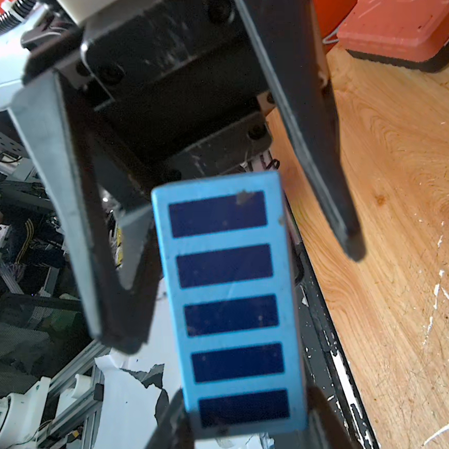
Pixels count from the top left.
Query: Longest visible extent of the striped blue block @ (x=230, y=303)?
Result: 0.058 m
Query: Determine whether the striped blue block @ (x=230, y=303) is narrower than 0.054 m. Return a boolean.
Result: true
